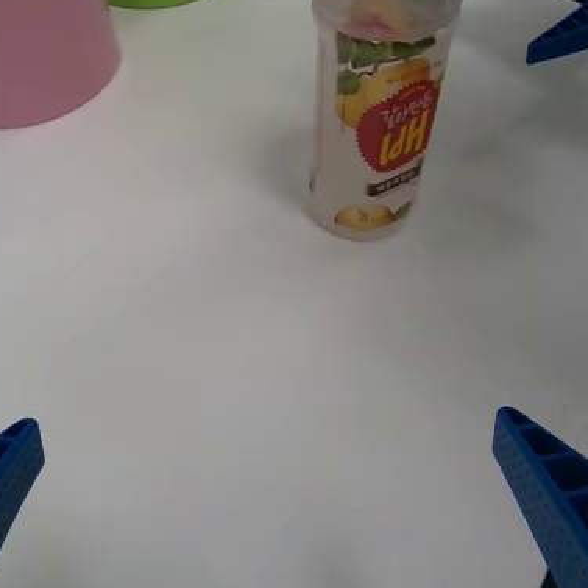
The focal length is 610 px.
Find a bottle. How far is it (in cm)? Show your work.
Location: (386, 10)
Opposite edges: (318, 30), (452, 32)
Size in pixels = √((452 - 318)² + (32 - 30)²) = 134 px
Physical size ≈ 5.9 cm
Depth = focal length × physical size / size in pixels = 610 × 5.9 / 134 = 26.9 cm
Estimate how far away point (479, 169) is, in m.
0.401
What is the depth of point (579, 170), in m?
0.391
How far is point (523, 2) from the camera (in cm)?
51.3
